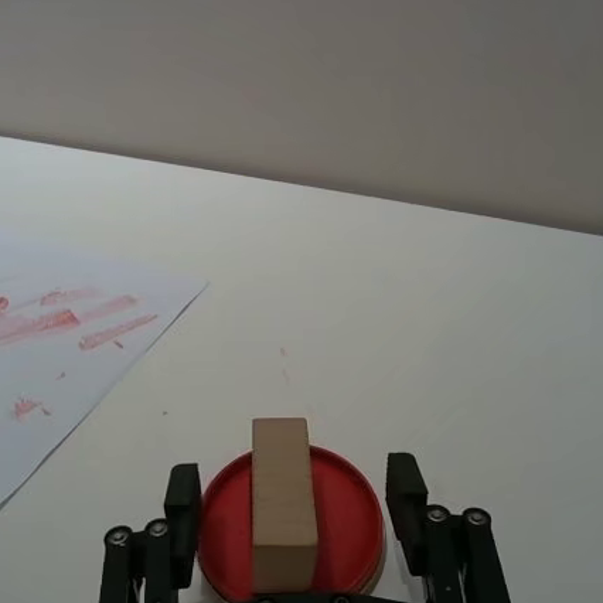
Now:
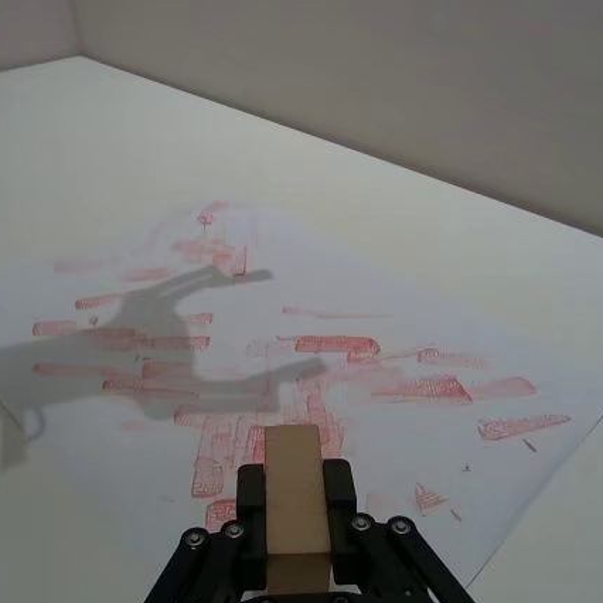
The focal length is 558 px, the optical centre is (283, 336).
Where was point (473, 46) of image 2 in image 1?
[70, 24]
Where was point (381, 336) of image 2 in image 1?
[12, 292]
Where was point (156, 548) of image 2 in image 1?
out of view
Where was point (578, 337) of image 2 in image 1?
[181, 253]
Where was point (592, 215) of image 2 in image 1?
[210, 153]
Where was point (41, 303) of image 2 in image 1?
out of view
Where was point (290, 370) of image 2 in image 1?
out of view
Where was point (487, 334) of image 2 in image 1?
[105, 269]
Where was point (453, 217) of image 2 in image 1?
[99, 179]
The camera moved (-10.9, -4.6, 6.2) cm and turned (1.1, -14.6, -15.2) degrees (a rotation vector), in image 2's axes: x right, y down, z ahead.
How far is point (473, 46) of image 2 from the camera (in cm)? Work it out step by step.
In image 1: (70, 24)
Lens distortion: small
Without the rotation = (70, 24) rotated by (-1.1, 14.6, 15.2) degrees = (302, 27)
Disparity in x = 302 − 473 = -171 px
Pixels from centre = 302 − 283 = 19 px
Depth = (focal length × move right − pixels from centre × move ahead) ÷ disparity = (558 × (-10.9) − 19 × 6.2) ÷ (-171) = (-6082.2 − 117.8) ÷ (-171) = -6200 ÷ (-171) = 36.3 cm
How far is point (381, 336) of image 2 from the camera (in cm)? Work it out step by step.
In image 1: (12, 292)
Lens distortion: small
Without the rotation = (12, 292) rotated by (-1.1, 14.6, 15.2) degrees = (188, 260)
Disparity in x = 188 − 381 = -193 px
Pixels from centre = 188 − 283 = -95 px
Depth = (focal length × move right − pixels from centre × move ahead) ÷ disparity = (558 × (-10.9) − (-95) × 6.2) ÷ (-193) = (-6082.2 − (-589)) ÷ (-193) = -5493.2 ÷ (-193) = 28.5 cm
